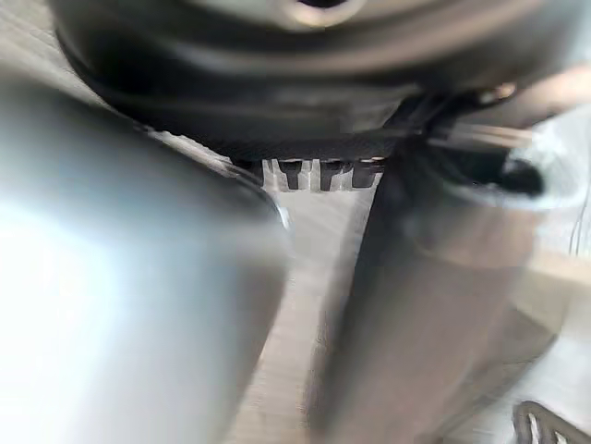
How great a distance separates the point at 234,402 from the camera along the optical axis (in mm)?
67

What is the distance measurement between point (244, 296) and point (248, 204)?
0.075 feet

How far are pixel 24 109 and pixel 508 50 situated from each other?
0.083 metres

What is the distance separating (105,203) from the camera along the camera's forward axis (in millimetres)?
57

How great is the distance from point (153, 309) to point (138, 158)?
1.29 inches

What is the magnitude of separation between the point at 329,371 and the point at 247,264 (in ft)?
0.114

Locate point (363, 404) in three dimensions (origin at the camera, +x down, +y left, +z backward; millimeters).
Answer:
(42, -14, -68)

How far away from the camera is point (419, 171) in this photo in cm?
5.4

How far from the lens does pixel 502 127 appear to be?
0.156 ft

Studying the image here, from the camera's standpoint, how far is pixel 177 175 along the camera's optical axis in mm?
64

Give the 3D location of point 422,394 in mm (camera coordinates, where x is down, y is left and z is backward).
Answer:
(38, -27, -66)

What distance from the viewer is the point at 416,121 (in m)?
0.048

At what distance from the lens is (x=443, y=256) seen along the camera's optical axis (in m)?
0.055

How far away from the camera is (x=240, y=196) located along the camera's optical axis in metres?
0.069

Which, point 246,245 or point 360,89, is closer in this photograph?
point 360,89

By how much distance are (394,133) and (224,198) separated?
40mm

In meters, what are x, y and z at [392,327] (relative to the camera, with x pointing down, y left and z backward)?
(0.021, -0.019, -0.062)

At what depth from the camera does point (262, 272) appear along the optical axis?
71 mm

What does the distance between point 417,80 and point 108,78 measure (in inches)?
1.82

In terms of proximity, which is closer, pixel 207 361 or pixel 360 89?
pixel 360 89
